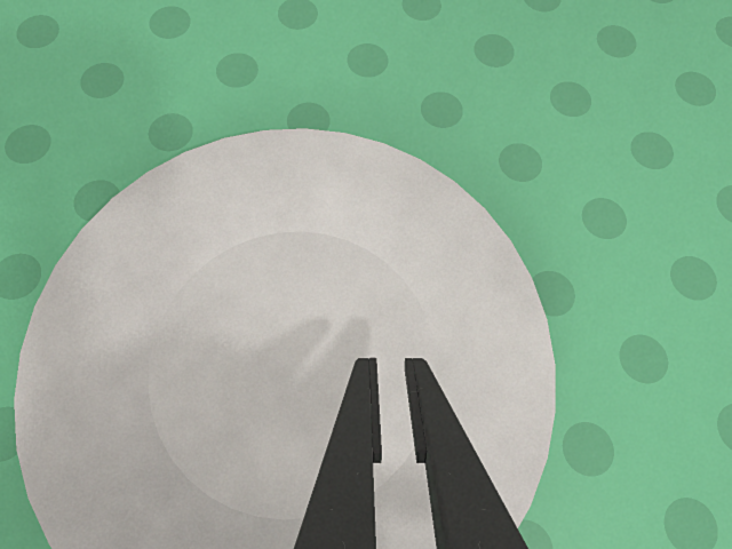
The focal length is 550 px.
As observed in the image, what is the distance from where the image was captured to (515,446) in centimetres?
18.7

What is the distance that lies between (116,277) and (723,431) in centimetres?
23.3

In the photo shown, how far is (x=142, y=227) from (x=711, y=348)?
0.226 m

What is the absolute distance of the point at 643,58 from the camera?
0.847 feet

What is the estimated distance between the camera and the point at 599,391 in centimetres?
20.7

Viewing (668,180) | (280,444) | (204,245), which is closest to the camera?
(280,444)

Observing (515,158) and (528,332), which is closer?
(528,332)

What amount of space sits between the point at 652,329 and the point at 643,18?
15.6 centimetres

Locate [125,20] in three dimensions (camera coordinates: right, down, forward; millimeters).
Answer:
(-113, -119, 256)

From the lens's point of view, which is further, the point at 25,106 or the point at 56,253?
the point at 25,106

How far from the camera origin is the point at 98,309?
0.654 ft

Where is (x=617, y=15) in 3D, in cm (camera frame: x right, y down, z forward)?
(12.2, -12.6, 26.6)

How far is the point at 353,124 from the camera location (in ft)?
0.793

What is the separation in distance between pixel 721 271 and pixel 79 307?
0.824 feet

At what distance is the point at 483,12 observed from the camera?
0.264 m

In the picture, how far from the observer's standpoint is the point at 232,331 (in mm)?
206

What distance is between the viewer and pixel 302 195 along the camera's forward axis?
0.219m
